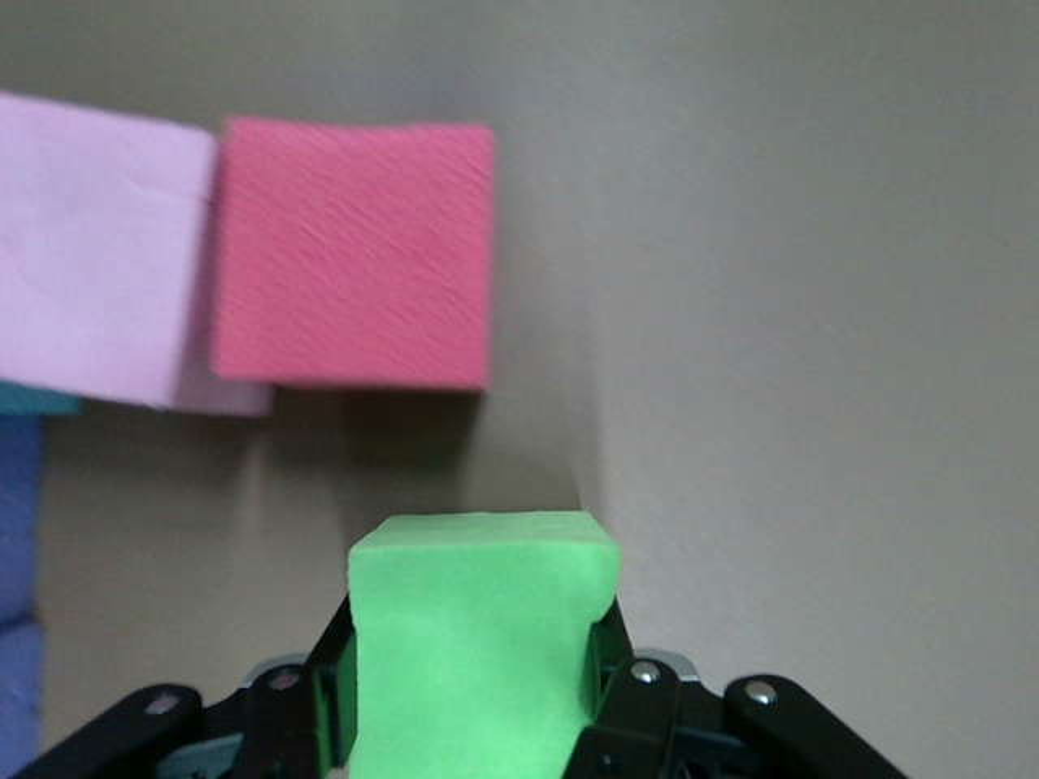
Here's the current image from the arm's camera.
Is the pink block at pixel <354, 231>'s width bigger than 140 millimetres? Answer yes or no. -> no
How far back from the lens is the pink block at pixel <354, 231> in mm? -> 139
